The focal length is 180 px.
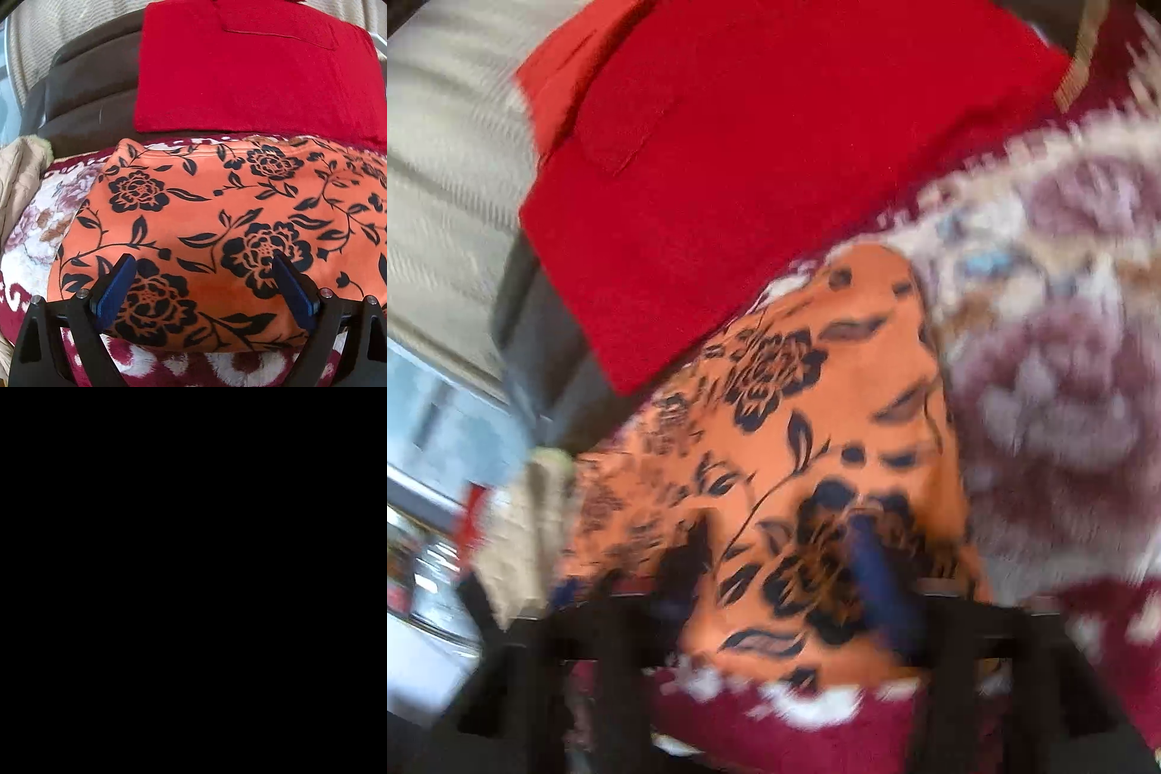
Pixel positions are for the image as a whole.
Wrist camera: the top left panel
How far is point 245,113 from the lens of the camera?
0.408 metres

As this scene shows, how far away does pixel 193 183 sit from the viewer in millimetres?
203

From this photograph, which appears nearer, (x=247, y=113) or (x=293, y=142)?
(x=293, y=142)

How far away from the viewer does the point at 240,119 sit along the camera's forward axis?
408 mm

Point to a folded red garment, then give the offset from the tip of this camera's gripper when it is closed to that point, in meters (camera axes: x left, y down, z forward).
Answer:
(257, 71), offset (-0.159, -0.373, 0.265)

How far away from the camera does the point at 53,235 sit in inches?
7.99

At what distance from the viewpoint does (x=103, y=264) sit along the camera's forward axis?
0.404ft

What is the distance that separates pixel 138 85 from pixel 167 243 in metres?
0.427

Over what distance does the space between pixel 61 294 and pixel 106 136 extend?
0.412 metres

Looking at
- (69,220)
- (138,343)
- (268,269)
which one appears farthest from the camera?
(69,220)

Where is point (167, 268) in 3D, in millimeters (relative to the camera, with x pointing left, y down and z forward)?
(19, 54, 123)

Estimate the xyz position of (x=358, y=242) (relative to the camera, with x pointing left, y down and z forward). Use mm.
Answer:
(-135, 38, 101)

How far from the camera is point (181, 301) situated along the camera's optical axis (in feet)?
0.336

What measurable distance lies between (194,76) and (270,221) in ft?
1.378

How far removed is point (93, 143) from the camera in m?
0.428

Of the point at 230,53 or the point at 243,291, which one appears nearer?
the point at 243,291

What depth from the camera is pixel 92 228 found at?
0.483 ft

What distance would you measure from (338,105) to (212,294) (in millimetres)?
586
